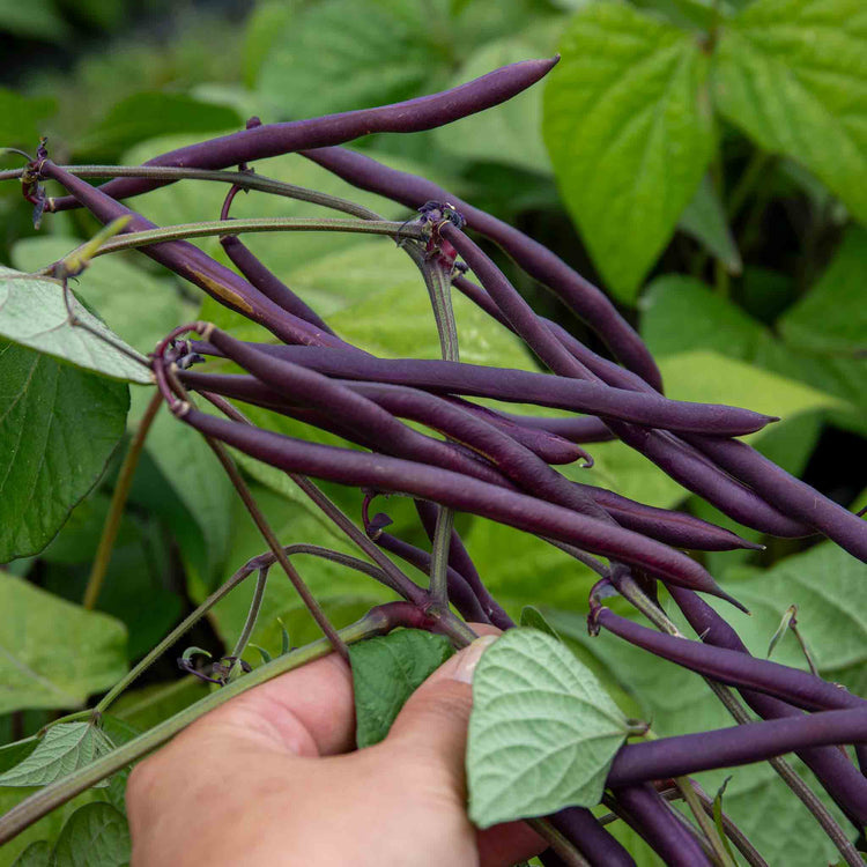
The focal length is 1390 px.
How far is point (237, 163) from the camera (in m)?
0.386
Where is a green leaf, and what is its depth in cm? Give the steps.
Location: (536, 731)
Edge pixels: (530, 814), (543, 634)
Span in pixels = √((543 - 530)² + (814 - 634)²) = 180 px
Real span ≈ 4.2 cm
Depth = focal length × real span / span in pixels = 1390 × 4.2 / 180 = 32.4 cm
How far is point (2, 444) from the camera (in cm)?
40.9
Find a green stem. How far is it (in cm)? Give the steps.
Location: (258, 227)
Edge pixels: (94, 254), (415, 227)
Span in pixels = √((415 - 94)² + (254 - 227)²) = 322 px
Real span ≈ 8.2 cm
Depth = focal length × real span / span in pixels = 1390 × 8.2 / 322 = 35.4 cm
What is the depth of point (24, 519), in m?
0.408
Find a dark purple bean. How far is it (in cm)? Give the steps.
Location: (524, 388)
Edge pixels: (195, 342), (769, 421)
Span in pixels = √((769 - 195)² + (421 - 342)²) = 579 px
Real span ≈ 14.4 cm
Depth = focal length × real span / span in pixels = 1390 × 14.4 / 579 = 34.6 cm
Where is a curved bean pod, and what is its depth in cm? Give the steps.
Location: (457, 496)
Edge pixels: (179, 413), (734, 602)
Span in pixels = √((734 - 179)² + (602 - 413)²) = 586 px
Real span ≈ 13.6 cm
Depth = focal length × real span / span in pixels = 1390 × 13.6 / 586 = 32.3 cm
